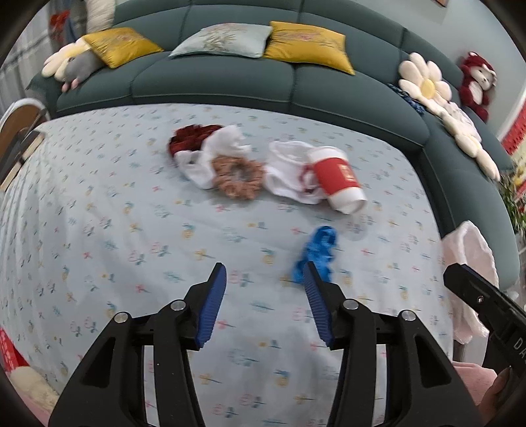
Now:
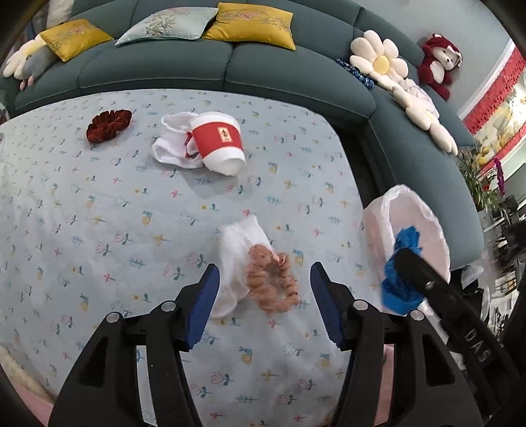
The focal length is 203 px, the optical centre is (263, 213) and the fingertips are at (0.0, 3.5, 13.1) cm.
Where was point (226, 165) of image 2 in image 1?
[349, 205]
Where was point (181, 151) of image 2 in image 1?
[297, 184]
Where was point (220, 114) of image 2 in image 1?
[335, 149]
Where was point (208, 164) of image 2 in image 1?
[334, 203]
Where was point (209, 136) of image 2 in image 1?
[332, 172]
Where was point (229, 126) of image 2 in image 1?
[347, 164]
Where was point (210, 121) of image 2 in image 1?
[331, 156]
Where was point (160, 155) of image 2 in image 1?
[274, 186]
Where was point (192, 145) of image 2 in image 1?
[311, 179]
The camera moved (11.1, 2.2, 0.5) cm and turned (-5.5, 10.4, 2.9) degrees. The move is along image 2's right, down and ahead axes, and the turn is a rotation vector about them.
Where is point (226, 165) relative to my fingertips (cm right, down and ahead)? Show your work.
Same point in image 1: (349, 205)
Lens distortion: too large to triangulate
Depth ~ 24.4 cm
Right of the camera ~ -4.7 cm
Down from the camera ~ -5.9 cm
From the fingertips = (right, down, depth) - fingertips = (-4.7, -5.9, 24.4) - (0.0, 3.5, 13.1) = (-4.7, -9.4, 11.3) cm
Is that point where the fingertips would close? no
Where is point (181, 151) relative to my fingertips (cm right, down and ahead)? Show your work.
Same point in image 1: (297, 184)
Lens distortion: too large to triangulate
Depth ~ 26.2 cm
Right of the camera ~ -11.7 cm
Down from the camera ~ -8.8 cm
From the fingertips = (right, down, depth) - fingertips = (-11.7, -8.8, 26.2) - (0.0, 3.5, 13.1) = (-11.7, -12.3, 13.1) cm
Is that point where the fingertips would close? no
